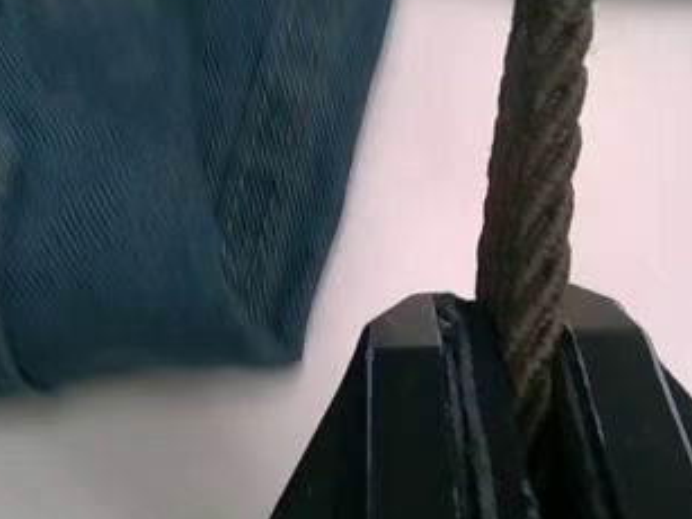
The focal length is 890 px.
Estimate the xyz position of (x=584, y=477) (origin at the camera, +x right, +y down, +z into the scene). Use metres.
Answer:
(0.017, 0.015, 0.060)

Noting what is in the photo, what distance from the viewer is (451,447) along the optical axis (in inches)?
2.41

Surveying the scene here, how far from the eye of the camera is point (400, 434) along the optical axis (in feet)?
0.205

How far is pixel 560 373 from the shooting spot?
0.068m

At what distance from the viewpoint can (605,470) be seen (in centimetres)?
5.9

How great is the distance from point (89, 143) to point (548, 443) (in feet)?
0.362

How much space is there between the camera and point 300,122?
0.167m

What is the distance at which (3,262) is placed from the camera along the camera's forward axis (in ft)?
0.480

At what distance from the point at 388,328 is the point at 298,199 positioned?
0.308ft

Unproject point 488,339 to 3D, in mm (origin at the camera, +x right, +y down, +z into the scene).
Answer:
(11, 6, 71)

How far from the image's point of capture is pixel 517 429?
0.063 meters

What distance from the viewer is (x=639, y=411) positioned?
6.3cm

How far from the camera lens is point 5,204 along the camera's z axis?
0.150 m

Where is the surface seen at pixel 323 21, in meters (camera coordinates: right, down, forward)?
(-0.004, -0.046, 0.172)
